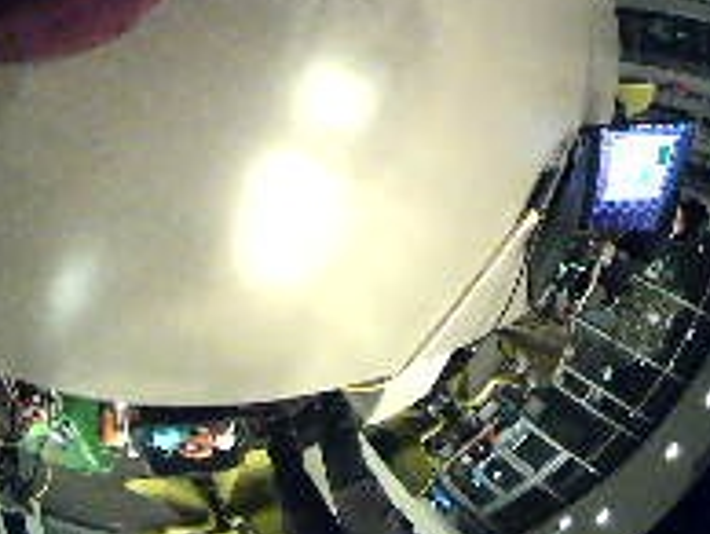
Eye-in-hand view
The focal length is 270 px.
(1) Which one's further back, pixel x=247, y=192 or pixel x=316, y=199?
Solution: Pixel x=316, y=199, by depth.
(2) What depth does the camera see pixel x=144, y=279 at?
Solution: About 9.9 cm from the camera.
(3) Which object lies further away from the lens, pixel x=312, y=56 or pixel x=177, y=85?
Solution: My answer is pixel x=312, y=56.
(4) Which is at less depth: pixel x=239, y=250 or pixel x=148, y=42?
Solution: It looks like pixel x=148, y=42 is nearer.
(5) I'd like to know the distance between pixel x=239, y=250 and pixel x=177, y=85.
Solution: ~7.4 cm
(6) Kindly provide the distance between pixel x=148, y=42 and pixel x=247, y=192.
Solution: About 6.9 cm, straight-line.
